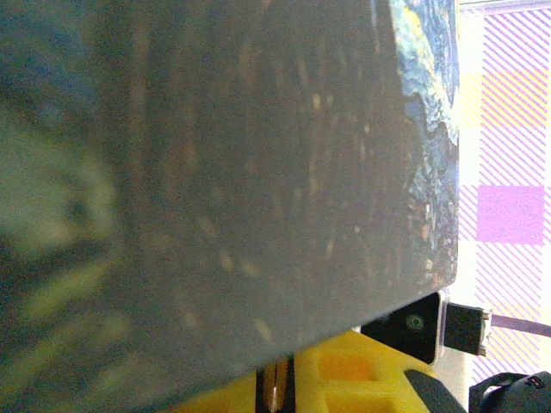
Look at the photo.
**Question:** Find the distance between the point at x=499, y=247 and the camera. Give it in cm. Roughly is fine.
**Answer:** ~51 cm

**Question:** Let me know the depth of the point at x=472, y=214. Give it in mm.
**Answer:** ~518 mm

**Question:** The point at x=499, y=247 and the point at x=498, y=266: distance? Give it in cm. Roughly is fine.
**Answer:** ~3 cm

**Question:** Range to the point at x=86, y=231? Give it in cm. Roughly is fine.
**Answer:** ~3 cm

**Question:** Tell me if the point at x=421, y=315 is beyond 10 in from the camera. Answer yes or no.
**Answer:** no

